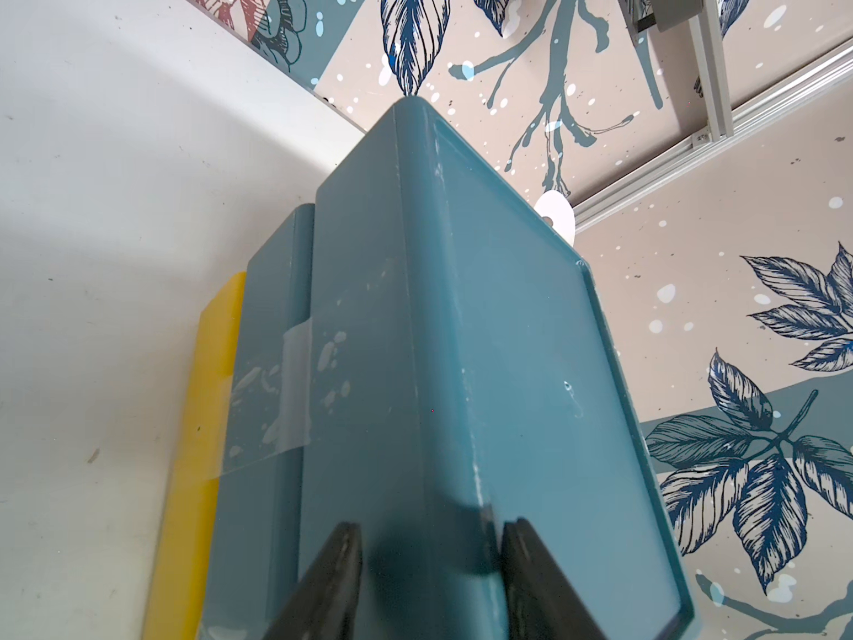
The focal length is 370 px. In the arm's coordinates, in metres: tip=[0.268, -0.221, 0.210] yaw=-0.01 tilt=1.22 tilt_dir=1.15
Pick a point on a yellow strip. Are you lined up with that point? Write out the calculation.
Yellow strip: pixel (182, 555)
Going straight down, the gripper lands at: (432, 533)
Offset right in the image ≈ -0.010 m
Offset up in the image ≈ 0.000 m
Image right, in the arm's axes = (cos(yaw), sin(yaw)) = (cos(-0.01), sin(-0.01)) = (1.000, -0.010)
Image up, in the arm's axes = (-sin(yaw), cos(yaw)) = (0.010, 1.000)
Move = offset right × image right + offset up × image up = -0.010 × (1.000, -0.010) + 0.000 × (0.010, 1.000) = (-0.010, 0.000) m
Goal = tip + move = (0.268, -0.221) + (-0.010, 0.000) = (0.258, -0.221) m
Distance to move = √((-0.010)² + 0.000²) = 0.010 m
Lined up (within 0.02 m)? 0.010 < 0.02, so yes
